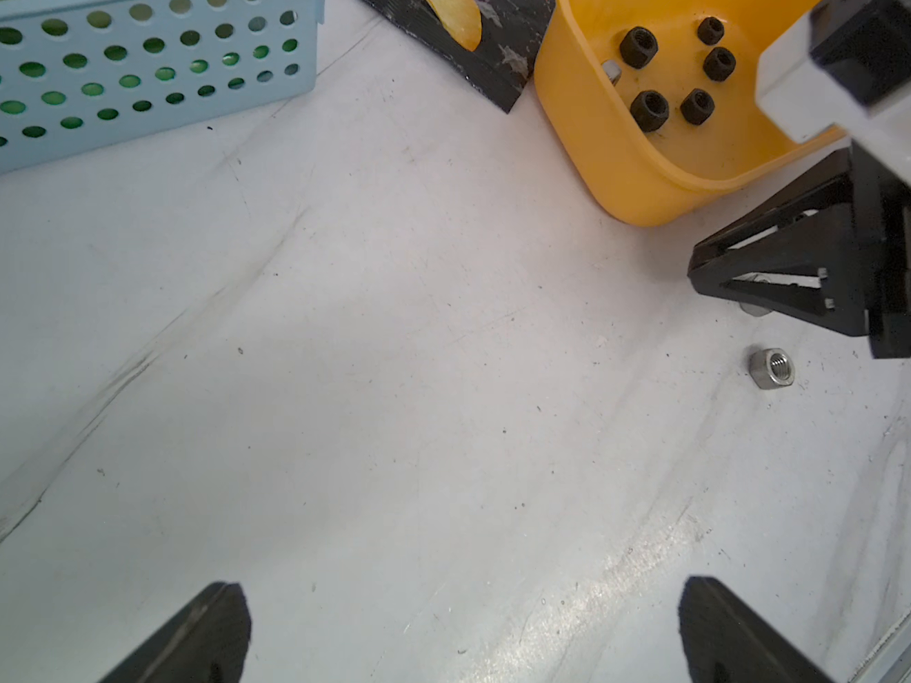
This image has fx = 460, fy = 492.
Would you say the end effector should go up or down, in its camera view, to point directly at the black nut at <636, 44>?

Direction: up.

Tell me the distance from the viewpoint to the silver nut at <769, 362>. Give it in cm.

The camera is 29.8 centimetres from the silver nut at <769, 362>.

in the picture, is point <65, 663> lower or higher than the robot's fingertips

In the picture, point <65, 663> appears lower than the robot's fingertips.

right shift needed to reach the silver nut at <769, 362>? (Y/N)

Y

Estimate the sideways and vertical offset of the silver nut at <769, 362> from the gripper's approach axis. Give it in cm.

In gripper coordinates, pointing the fingers straight at the silver nut at <769, 362> calls for a shift of 20.9 centimetres right and 6.3 centimetres down.

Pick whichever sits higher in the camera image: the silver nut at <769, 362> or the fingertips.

In the camera image, the silver nut at <769, 362> appears higher than the fingertips.

